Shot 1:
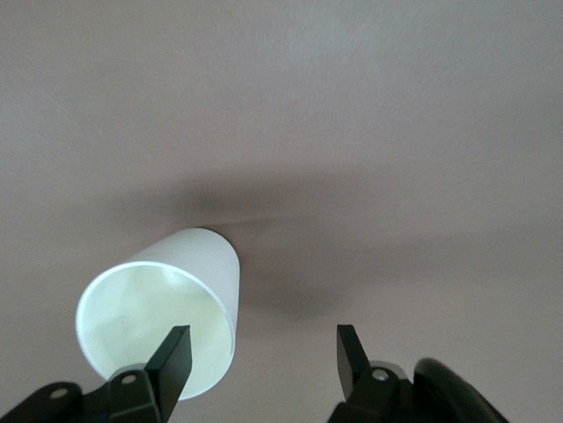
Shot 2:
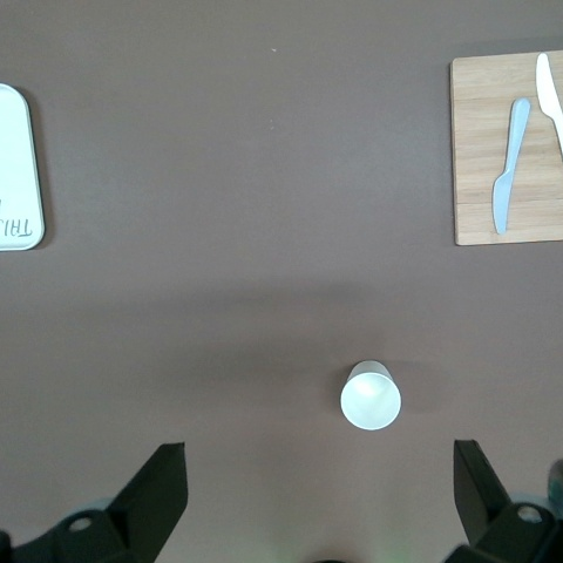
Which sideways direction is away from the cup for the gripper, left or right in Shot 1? right
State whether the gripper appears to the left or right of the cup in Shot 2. left
